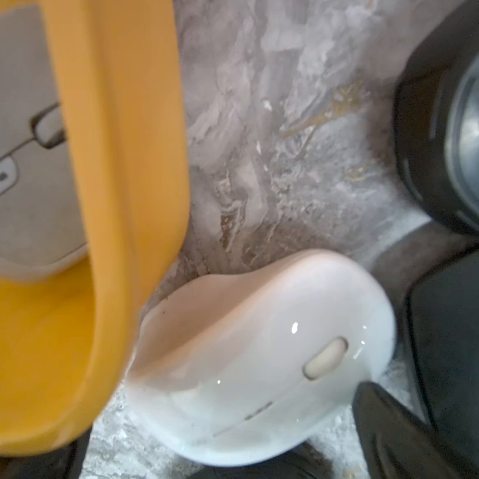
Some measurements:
In this image, the depth of the white mouse at (259, 347) is roughly 0.090 metres.
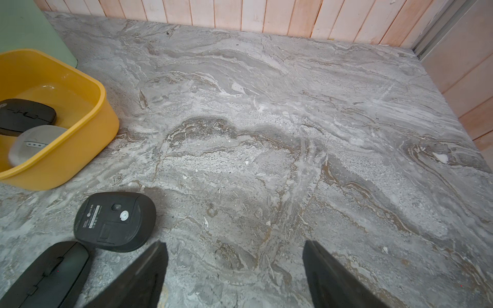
In this image, the depth of the mouse at (48, 286) is roughly 0.170 metres.
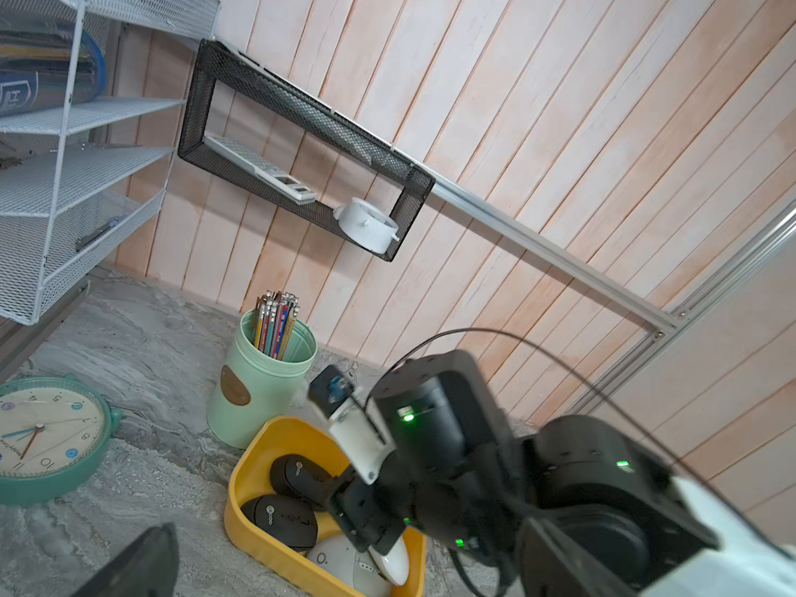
In this image, the depth of the white mouse at (337, 557) is roughly 0.405 metres.
